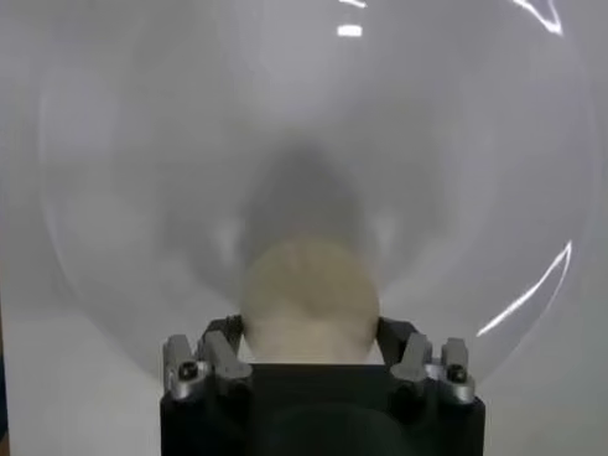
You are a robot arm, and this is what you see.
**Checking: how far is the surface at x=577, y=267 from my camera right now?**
28 cm

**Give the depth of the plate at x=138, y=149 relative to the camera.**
24 cm

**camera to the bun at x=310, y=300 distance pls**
23 cm

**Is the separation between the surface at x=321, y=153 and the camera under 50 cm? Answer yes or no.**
yes

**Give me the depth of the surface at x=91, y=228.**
23 cm

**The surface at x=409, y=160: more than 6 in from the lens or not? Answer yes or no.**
yes

